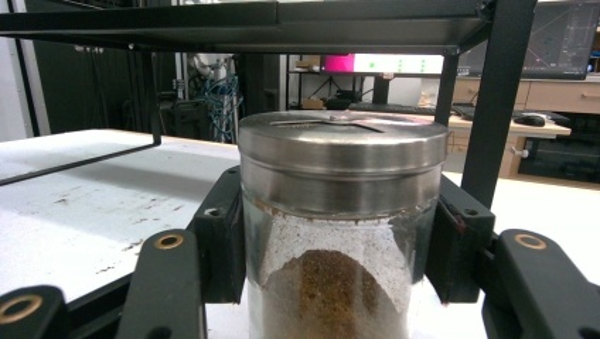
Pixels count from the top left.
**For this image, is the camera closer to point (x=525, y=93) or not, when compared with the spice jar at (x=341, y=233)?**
No

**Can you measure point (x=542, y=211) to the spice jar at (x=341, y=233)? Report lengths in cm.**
My estimate is 31.1 centimetres.

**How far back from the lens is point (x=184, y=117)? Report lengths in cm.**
About 188.5 centimetres from the camera.

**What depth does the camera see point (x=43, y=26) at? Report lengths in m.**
0.223 metres.

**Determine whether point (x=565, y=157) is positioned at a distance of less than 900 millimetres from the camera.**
No

